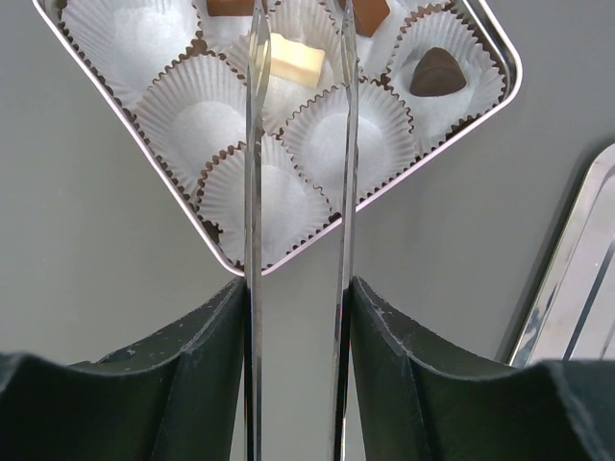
[request] If this photo were mirrored horizontally, on which side of the dark heart-shaped chocolate seen at (438, 76) would the gripper appear, right or left?
[reply] Right.
[request] Which way should the gripper drift, right or left, to steer clear of the tray seen at (498, 42)?
[reply] Left.
